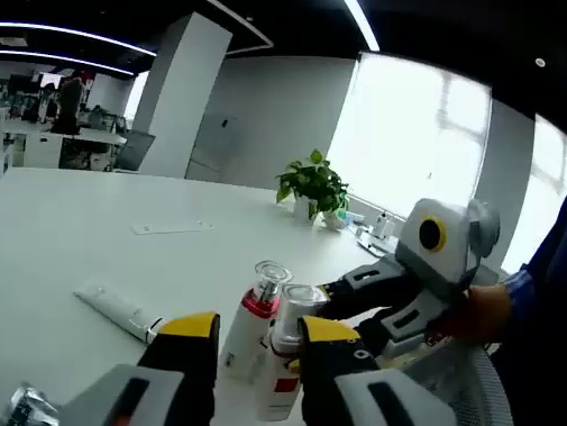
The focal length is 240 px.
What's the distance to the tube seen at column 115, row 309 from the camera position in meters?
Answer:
0.25 metres.
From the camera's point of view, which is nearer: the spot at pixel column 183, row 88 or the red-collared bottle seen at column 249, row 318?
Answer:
The red-collared bottle seen at column 249, row 318.
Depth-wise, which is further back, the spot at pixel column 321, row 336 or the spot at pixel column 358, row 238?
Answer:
The spot at pixel column 358, row 238.
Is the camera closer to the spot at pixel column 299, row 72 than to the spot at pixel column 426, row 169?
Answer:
No.
